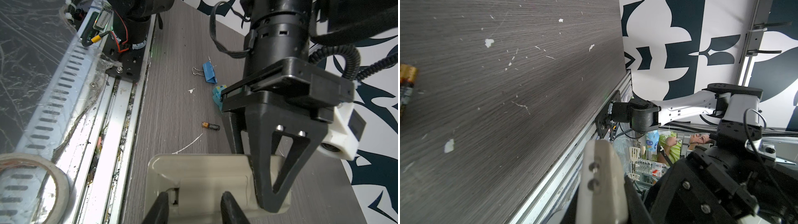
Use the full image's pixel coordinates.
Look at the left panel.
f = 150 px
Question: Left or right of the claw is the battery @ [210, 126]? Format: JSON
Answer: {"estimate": "right"}

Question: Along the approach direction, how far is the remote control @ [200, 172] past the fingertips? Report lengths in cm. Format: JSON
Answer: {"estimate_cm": 2.2}

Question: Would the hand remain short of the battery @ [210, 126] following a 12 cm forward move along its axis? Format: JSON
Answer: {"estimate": true}

